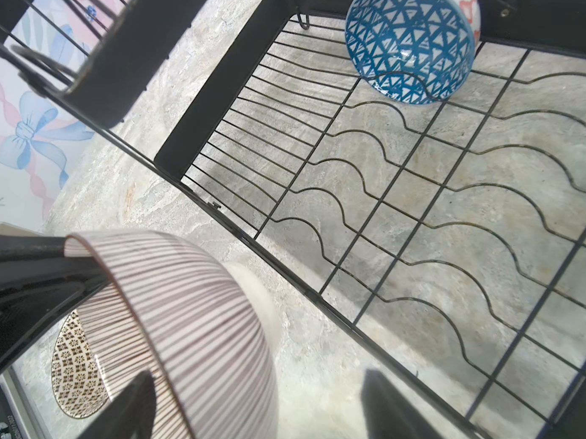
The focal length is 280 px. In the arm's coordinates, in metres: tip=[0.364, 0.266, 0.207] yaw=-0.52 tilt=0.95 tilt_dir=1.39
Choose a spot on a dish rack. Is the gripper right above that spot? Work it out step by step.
Dish rack: pixel (473, 225)
Where the gripper would land: (256, 386)
Error right in the image ~ 0.115 m
Error up in the image ~ 0.096 m
Image right, in the arm's axes = (cos(yaw), sin(yaw)) = (cos(-0.52), sin(-0.52)) = (0.868, -0.497)
Image up, in the arm's axes = (-sin(yaw), cos(yaw)) = (0.497, 0.868)
Move = error right * image right + error up * image up = 0.115 * (0.868, -0.497) + 0.096 * (0.497, 0.868) = (0.148, 0.026) m
New position = tip + move = (0.364, 0.266) + (0.148, 0.026) = (0.512, 0.292) m
Length of the move = sqrt(0.148**2 + 0.026**2) = 0.150 m
Lined up (within 0.02 m)? 0.150 >= 0.02, so no
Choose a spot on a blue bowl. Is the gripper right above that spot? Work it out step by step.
Blue bowl: pixel (409, 29)
Where the gripper would land: (256, 386)
Error right in the image ~ 0.104 m
Error up in the image ~ 0.287 m
Image right, in the arm's axes = (cos(yaw), sin(yaw)) = (cos(-0.52), sin(-0.52)) = (0.868, -0.497)
Image up, in the arm's axes = (-sin(yaw), cos(yaw)) = (0.497, 0.868)
Move = error right * image right + error up * image up = 0.104 * (0.868, -0.497) + 0.287 * (0.497, 0.868) = (0.233, 0.197) m
New position = tip + move = (0.364, 0.266) + (0.233, 0.197) = (0.597, 0.463) m
Length of the move = sqrt(0.233**2 + 0.197**2) = 0.305 m
Lined up (within 0.02 m)? 0.305 >= 0.02, so no
